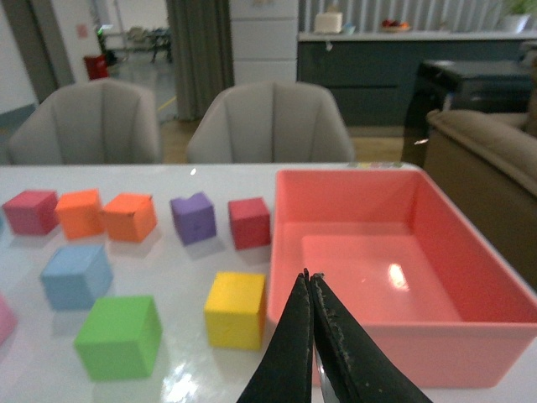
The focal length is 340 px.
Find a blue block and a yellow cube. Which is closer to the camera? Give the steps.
Blue block: pixel (77, 274), depth: about 41.1 cm
Yellow cube: pixel (236, 306), depth: about 36.0 cm
Comparison: 36.0 < 41.1
Closer to the camera: yellow cube
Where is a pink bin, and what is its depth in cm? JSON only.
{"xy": [437, 298], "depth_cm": 44.8}
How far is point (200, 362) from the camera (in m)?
0.377
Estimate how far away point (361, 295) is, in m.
0.459
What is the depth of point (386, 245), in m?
0.549
